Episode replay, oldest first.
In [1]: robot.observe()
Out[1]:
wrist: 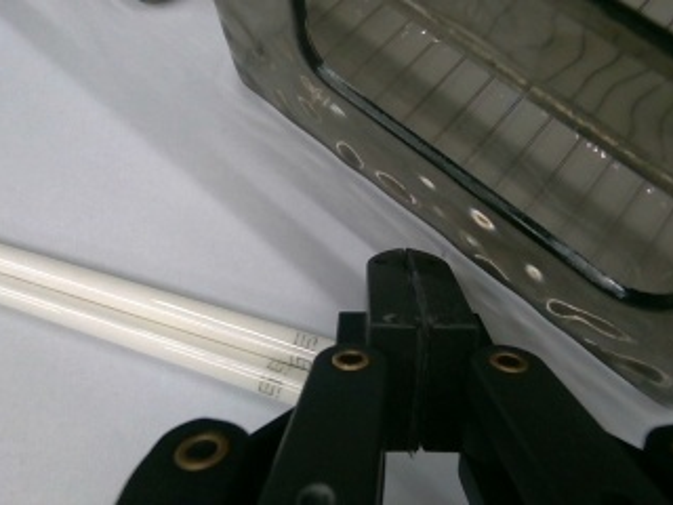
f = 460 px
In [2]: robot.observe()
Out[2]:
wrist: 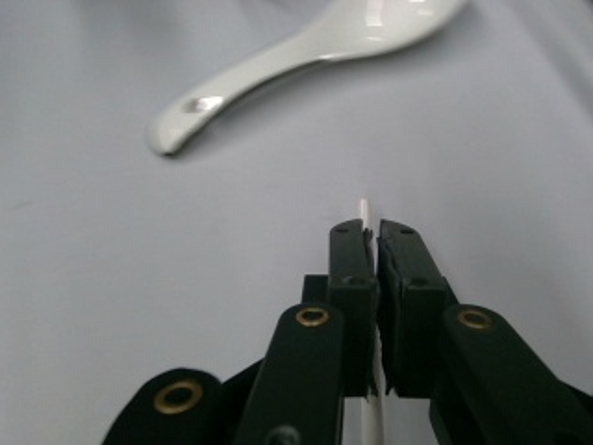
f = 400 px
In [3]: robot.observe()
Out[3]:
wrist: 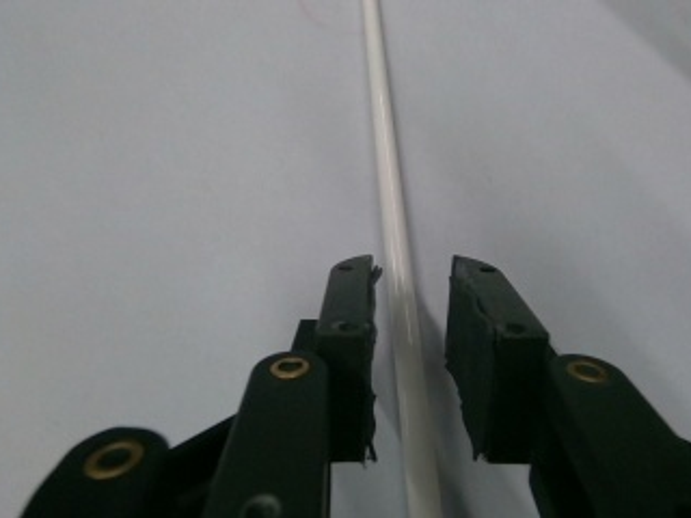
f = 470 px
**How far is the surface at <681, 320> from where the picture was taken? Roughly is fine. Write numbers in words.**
Eleven centimetres

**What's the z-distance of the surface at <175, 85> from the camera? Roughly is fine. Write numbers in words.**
Fifteen centimetres

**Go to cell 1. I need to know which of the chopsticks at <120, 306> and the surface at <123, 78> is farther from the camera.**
The surface at <123, 78>

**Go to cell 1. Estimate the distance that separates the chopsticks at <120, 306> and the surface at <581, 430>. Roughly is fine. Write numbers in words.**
Nine centimetres

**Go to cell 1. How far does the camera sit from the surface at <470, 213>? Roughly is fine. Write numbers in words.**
Ten centimetres

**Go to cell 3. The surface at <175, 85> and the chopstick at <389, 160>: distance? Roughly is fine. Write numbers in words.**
Seven centimetres

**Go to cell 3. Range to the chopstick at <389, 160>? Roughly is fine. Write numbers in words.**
Thirteen centimetres

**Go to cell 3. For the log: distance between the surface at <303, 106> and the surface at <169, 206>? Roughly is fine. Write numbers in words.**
Five centimetres

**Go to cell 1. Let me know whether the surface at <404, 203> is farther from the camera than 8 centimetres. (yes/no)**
Yes

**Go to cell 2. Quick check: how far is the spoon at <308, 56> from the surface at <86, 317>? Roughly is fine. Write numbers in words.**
Twelve centimetres

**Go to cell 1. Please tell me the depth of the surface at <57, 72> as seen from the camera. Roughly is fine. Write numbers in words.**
Thirteen centimetres

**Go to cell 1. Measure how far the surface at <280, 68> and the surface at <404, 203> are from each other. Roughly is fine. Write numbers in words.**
Four centimetres

